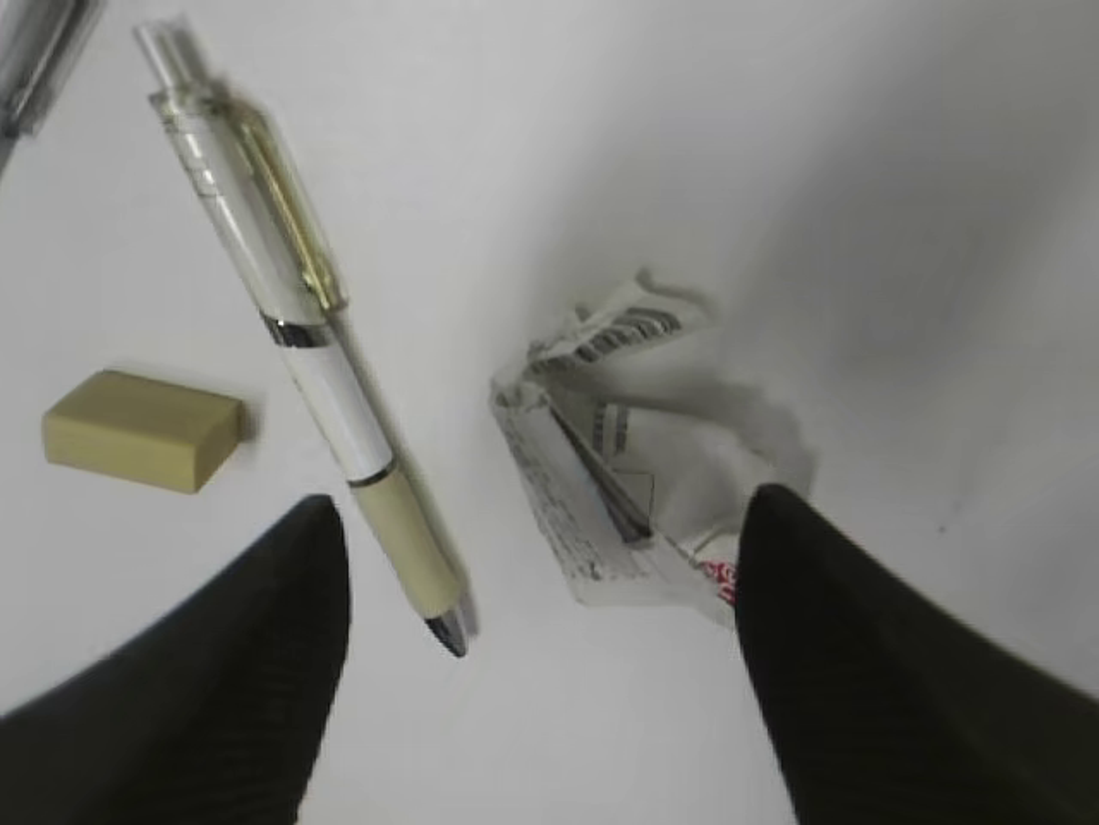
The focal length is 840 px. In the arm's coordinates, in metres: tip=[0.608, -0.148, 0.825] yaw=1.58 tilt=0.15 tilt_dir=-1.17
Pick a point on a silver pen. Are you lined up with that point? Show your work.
Silver pen: at (224, 141)
Where the gripper would land: (560, 471)
Offset right in the image ≈ -0.064 m
Offset up in the image ≈ 0.046 m
Image right, in the arm's axes = (cos(yaw), sin(yaw)) = (cos(1.58), sin(1.58)) = (-0.009, 1.000)
Image up, in the arm's axes = (-sin(yaw), cos(yaw)) = (-1.000, -0.009)
Move = offset right × image right + offset up × image up = -0.064 × (-0.009, 1.000) + 0.046 × (-1.000, -0.009) = (-0.045, -0.064) m
Goal = tip + move = (0.608, -0.148) + (-0.045, -0.064) = (0.563, -0.212) m
Length of the move = √((-0.045)² + (-0.064)²) = 0.078 m
Lined up (within 0.02 m)? 0.078 ≥ 0.02, so no
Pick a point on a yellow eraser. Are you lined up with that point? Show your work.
Yellow eraser: at (146, 430)
Where the gripper would land: (560, 471)
Offset right in the image ≈ -0.085 m
Offset up in the image ≈ -0.009 m, ignoring height (the point only appears above the landing spot because of the viewpoint)
Image right, in the arm's axes = (cos(yaw), sin(yaw)) = (cos(1.58), sin(1.58)) = (-0.009, 1.000)
Image up, in the arm's axes = (-sin(yaw), cos(yaw)) = (-1.000, -0.009)
Move = offset right × image right + offset up × image up = -0.085 × (-0.009, 1.000) + (-0.009) × (-1.000, -0.009) = (0.010, -0.085) m
Goal = tip + move = (0.608, -0.148) + (0.010, -0.085) = (0.618, -0.233) m
Length of the move = √(0.010² + (-0.085)²) = 0.086 m
Lined up (within 0.02 m)? 0.086 ≥ 0.02, so no
